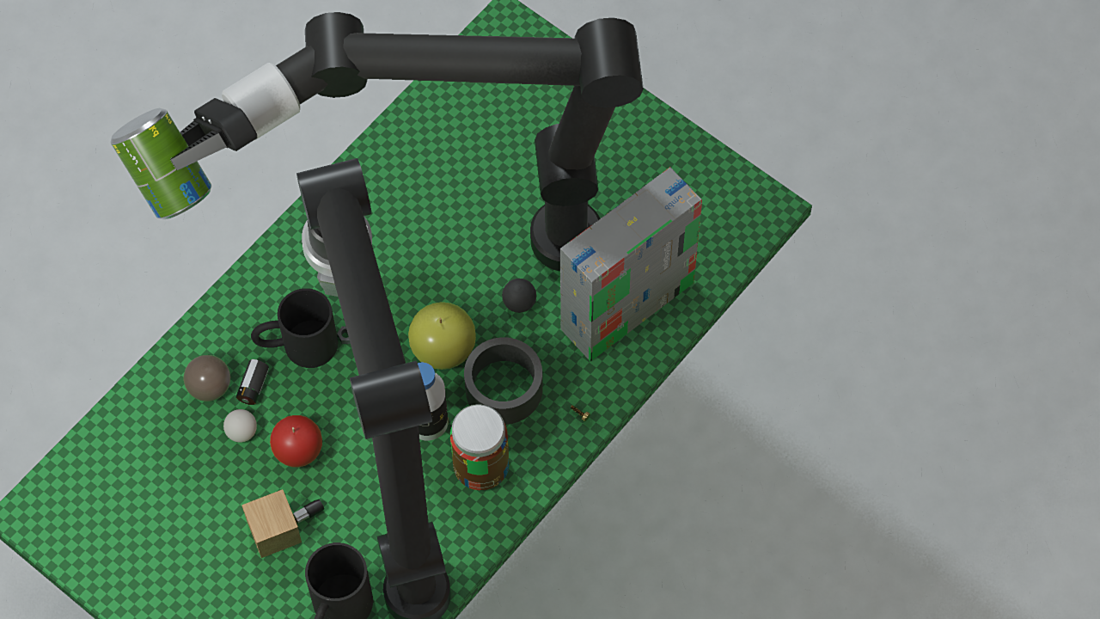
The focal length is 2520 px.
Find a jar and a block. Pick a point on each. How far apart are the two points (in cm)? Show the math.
Jar: at (479, 447), depth ~ 293.5 cm
Block: at (271, 524), depth ~ 296.4 cm
Gap across the image ~ 26.1 cm
Depth gap = 296.4 - 293.5 = 2.9 cm
Straight-line distance = sqrt(gap across the image**2 + depth gap**2) = sqrt(26.1**2 + 2.9**2) = 26.3 cm
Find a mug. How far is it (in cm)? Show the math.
Position in the image: (302, 328)
Opposite edges: (278, 308), (330, 359)
Span in the image = sqrt((330 - 278)**2 + (359 - 308)**2) = 73 px
True span ~ 9.0 cm
Depth = focal length * true span / span in the image = 2520 * 9.0 / 73 = 310.7 cm
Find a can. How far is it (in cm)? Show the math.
Position in the image: (155, 167)
Opposite edges: (133, 118), (188, 208)
Span in the image = sqrt((188 - 133)**2 + (208 - 118)**2) = 105 px
True span ~ 11.9 cm
Depth = focal length * true span / span in the image = 2520 * 11.9 / 105 = 285.6 cm
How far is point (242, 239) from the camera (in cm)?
398.9
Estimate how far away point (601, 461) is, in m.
3.820
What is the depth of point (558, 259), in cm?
313.5
